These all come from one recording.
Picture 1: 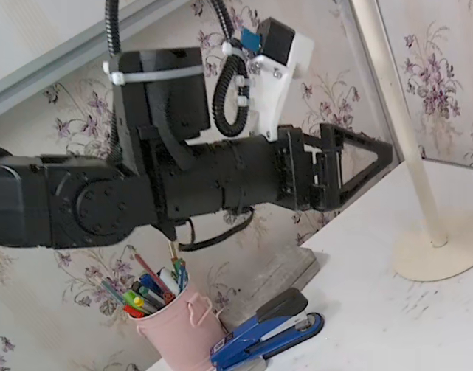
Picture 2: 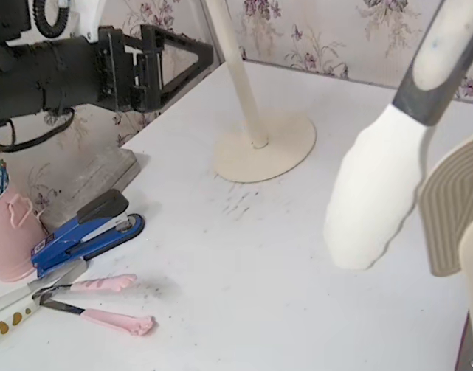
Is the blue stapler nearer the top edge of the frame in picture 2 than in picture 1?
yes
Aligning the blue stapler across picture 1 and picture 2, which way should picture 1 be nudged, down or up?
up
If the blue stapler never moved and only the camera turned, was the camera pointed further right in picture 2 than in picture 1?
yes
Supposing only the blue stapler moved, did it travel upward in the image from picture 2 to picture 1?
no
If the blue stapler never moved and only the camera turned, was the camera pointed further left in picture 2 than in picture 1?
no
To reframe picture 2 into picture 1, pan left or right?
left
